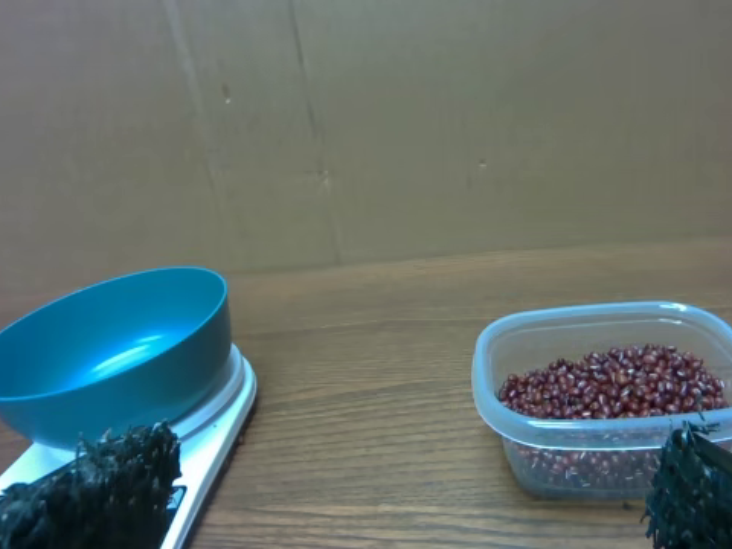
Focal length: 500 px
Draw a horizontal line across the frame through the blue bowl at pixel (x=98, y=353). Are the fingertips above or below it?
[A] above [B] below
B
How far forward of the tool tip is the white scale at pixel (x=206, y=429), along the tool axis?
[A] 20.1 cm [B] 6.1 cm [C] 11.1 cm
A
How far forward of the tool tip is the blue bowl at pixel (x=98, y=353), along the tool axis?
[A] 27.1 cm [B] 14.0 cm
A
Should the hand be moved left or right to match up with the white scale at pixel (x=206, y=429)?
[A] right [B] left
B
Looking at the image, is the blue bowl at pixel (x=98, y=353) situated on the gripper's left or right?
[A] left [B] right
A
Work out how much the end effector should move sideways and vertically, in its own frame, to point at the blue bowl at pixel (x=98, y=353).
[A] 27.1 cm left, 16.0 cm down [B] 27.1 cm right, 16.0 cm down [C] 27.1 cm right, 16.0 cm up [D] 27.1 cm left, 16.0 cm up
A
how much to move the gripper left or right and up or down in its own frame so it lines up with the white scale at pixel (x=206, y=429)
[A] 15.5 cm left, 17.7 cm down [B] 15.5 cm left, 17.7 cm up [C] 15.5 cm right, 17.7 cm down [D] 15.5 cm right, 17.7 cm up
A
